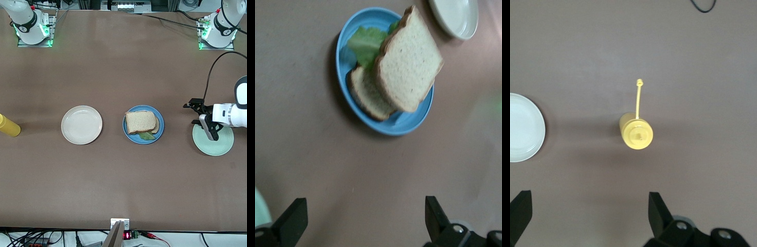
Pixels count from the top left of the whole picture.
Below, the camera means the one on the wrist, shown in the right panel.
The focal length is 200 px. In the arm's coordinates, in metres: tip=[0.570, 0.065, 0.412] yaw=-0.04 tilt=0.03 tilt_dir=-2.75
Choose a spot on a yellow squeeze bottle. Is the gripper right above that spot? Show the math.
Yellow squeeze bottle: pixel (637, 133)
Spot straight below the gripper: (604, 126)
Gap right in the picture ≈ 0.072 m
Gap up in the picture ≈ 0.007 m (as if seen from straight overhead; perspective puts the point's pixel below the landing spot)
Picture right, in the arm's axes = (cos(yaw), sin(yaw)) = (cos(-0.04), sin(-0.04)) = (0.999, -0.040)
Picture up, in the arm's axes = (-sin(yaw), cos(yaw)) = (0.040, 0.999)
Move = gap right * picture right + gap up * picture up = 0.072 * (0.999, -0.040) + 0.007 * (0.040, 0.999) = (0.072, 0.004) m
Target = tip + move = (0.570, 0.065) + (0.072, 0.004) = (0.642, 0.069) m
Distance to move = sqrt(0.072^2 + 0.004^2) = 0.072 m
Lined up (within 0.02 m)? 0.072 >= 0.02, so no
